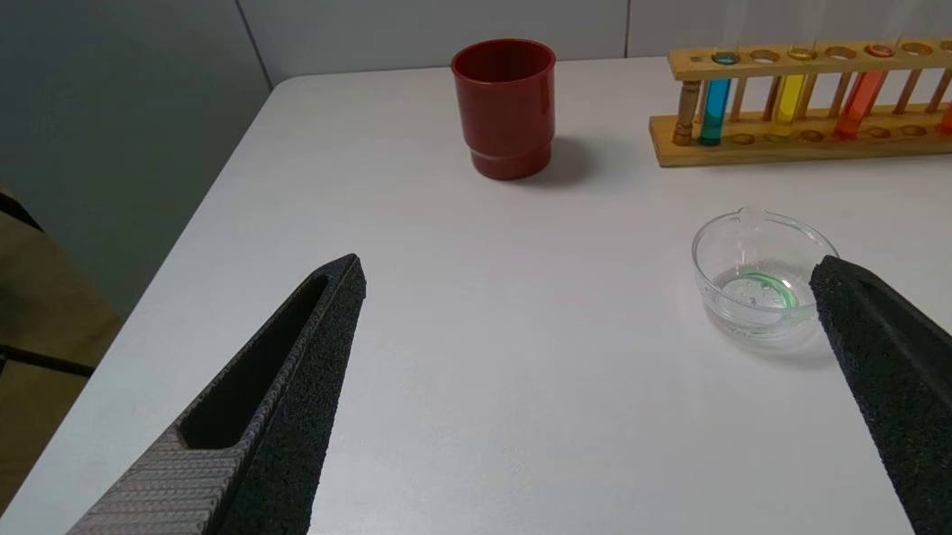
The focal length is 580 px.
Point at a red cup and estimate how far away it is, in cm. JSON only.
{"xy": [505, 67], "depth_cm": 48.9}
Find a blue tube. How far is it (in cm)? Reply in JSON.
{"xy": [720, 85], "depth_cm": 45.0}
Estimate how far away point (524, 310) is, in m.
0.387
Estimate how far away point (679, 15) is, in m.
0.617
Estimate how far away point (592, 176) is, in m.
0.489
